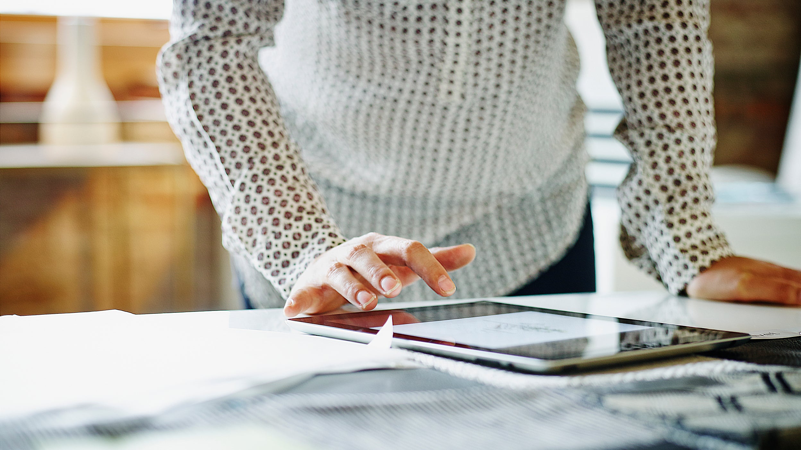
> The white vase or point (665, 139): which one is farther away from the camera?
the white vase
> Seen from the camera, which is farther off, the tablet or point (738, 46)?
point (738, 46)
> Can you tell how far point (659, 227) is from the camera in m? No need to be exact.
1.09 m
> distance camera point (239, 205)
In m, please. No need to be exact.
0.98 m
